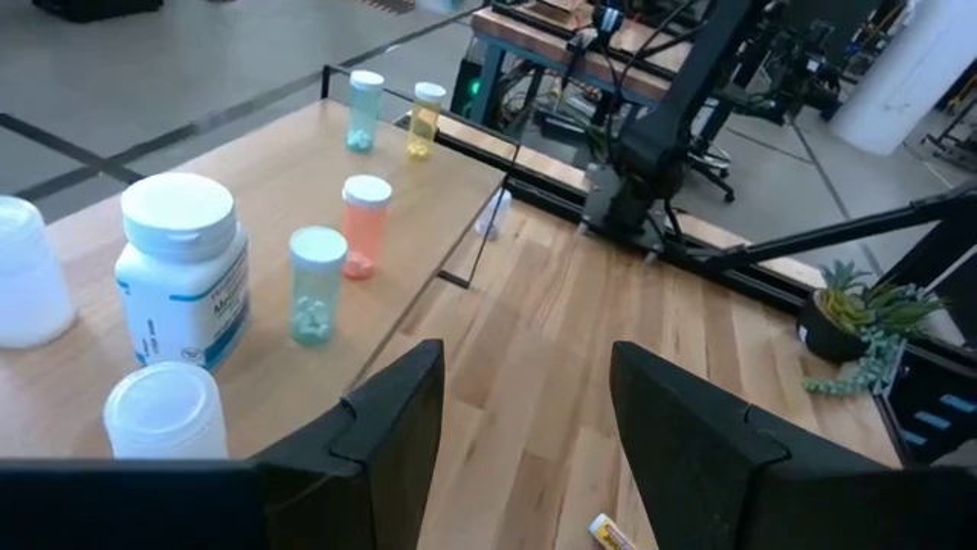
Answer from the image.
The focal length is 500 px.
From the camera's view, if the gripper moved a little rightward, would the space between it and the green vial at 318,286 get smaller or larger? Larger
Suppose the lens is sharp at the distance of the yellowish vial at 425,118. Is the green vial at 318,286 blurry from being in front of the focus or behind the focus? In front of the focus
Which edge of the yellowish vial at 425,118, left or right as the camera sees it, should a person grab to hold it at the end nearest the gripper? Right
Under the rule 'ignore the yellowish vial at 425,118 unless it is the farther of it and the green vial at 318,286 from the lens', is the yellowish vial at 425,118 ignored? No
